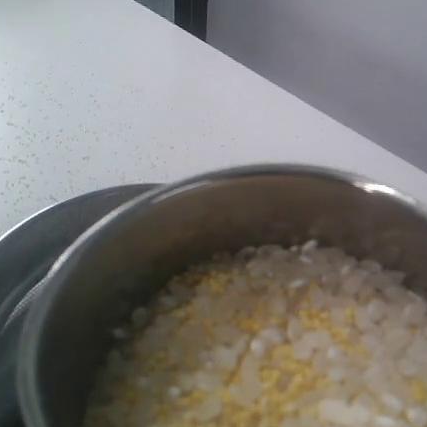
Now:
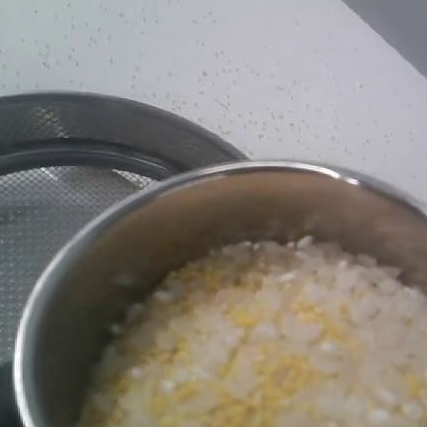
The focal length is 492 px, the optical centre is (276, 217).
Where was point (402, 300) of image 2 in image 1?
moved
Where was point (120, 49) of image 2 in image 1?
[171, 170]
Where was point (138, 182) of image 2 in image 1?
hidden
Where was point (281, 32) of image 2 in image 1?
[285, 146]
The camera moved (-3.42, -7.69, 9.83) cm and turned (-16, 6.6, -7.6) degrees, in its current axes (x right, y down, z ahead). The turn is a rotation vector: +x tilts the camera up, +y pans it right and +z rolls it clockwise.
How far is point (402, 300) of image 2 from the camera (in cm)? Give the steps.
Same point in image 1: it moved, so can't triangulate
Depth by eye ≈ 9.9 cm
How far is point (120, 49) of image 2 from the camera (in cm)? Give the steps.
Same point in image 1: (171, 170)
Lens distortion: small
Corrected for the turn = (171, 170) rotated by (16, -6.6, 7.6) degrees = (117, 0)
Parallax in y = 0 - 49 = -49 px
Pixels from centre = 0 - 217 = -217 px
Depth = (focal length · move down - pixels from centre · move ahead) / parallax = (492 · (-7.69) - (-217) · 9.83) / (-49) = (-3783.48 - (-2133.11)) / (-49) = -1650.37 / (-49) = 33.7 cm
